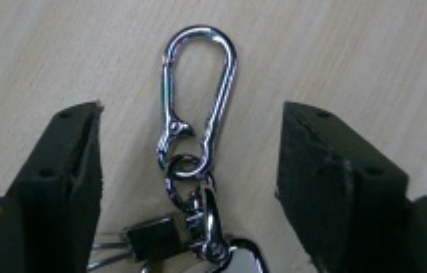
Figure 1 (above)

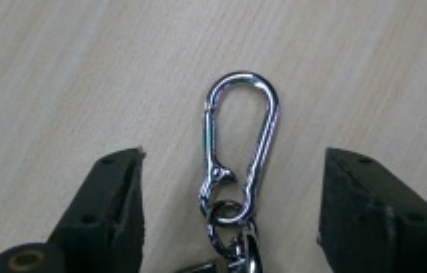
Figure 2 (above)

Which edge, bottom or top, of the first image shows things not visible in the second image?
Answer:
bottom
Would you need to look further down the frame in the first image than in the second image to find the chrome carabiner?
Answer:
no
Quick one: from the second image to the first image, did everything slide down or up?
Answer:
up
